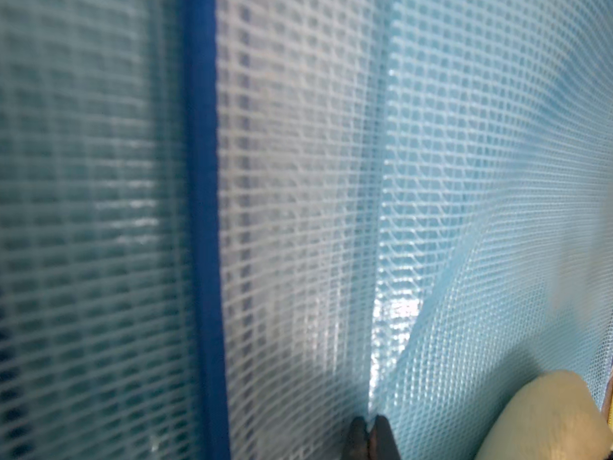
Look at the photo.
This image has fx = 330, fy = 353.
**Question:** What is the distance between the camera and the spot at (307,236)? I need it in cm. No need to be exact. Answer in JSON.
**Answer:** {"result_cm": 7}

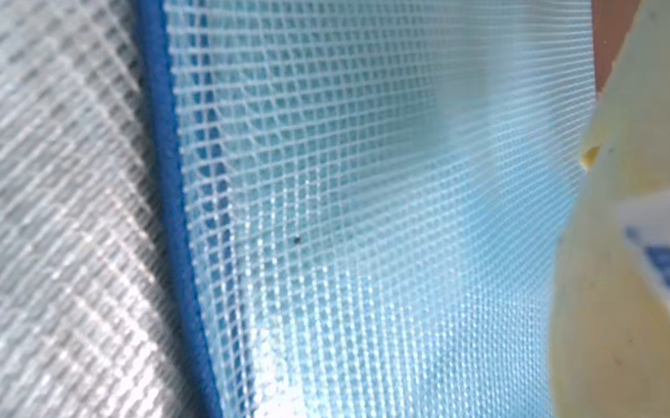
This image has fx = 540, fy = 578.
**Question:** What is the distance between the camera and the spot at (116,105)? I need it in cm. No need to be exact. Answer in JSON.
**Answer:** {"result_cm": 7}

